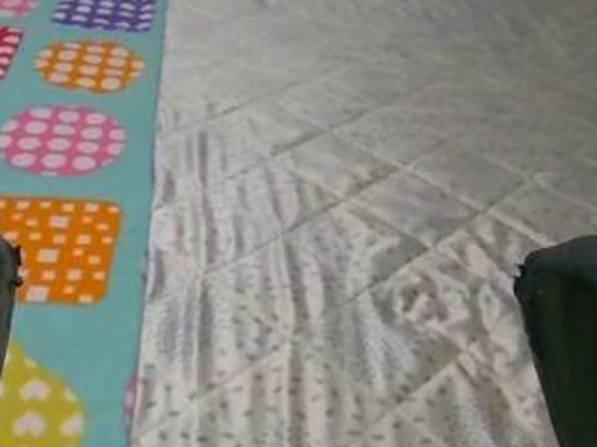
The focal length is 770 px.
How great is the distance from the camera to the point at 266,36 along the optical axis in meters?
1.056

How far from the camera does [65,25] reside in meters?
0.974

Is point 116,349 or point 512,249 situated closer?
point 116,349

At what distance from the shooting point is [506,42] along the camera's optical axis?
1.173 m

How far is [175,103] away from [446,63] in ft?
1.324

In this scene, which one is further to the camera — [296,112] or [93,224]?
[296,112]

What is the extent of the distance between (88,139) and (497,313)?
0.428m

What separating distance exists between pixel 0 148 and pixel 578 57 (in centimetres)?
83.6

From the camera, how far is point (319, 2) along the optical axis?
3.881 ft

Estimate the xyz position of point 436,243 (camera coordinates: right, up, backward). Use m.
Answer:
(0.127, -0.019, -0.744)

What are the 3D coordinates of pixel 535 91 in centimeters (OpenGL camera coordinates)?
(30.4, 17.1, -105.2)

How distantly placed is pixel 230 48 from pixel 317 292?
18.39 inches

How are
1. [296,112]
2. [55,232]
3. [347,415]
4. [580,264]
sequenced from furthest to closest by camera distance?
[296,112] > [55,232] > [347,415] > [580,264]

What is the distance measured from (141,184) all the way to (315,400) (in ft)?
0.943

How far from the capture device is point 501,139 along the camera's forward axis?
3.046 ft

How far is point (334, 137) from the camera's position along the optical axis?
0.869 meters

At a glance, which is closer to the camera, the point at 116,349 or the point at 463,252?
the point at 116,349

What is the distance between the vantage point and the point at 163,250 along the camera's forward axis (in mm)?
664

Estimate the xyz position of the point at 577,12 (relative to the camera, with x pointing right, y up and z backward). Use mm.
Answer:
(450, 345, -1332)

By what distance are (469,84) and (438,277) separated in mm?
414

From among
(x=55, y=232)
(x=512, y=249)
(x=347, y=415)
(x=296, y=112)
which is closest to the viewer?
(x=347, y=415)

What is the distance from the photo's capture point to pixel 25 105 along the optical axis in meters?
0.814

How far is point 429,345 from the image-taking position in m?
0.631
